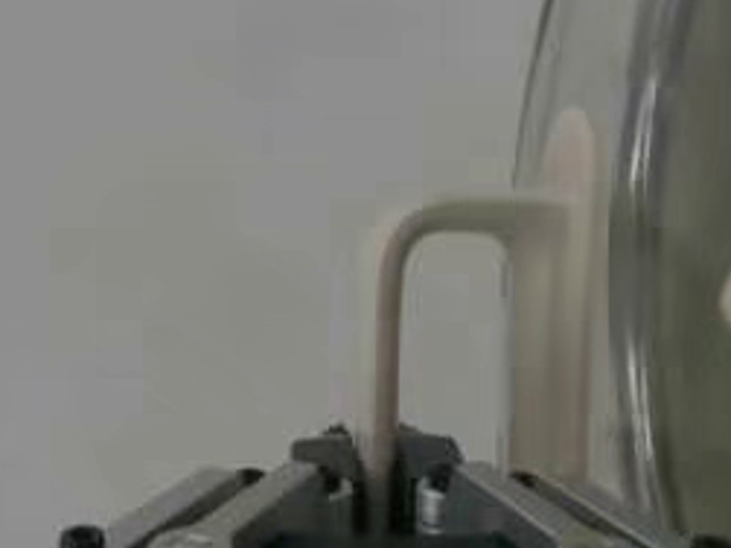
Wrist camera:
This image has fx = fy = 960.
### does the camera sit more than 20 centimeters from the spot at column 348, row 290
yes

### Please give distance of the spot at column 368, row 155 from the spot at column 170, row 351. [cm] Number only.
14.9

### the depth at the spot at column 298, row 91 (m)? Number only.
0.504

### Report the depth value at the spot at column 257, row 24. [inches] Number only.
19.7

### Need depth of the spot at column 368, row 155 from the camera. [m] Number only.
0.508

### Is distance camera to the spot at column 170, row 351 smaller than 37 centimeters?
no

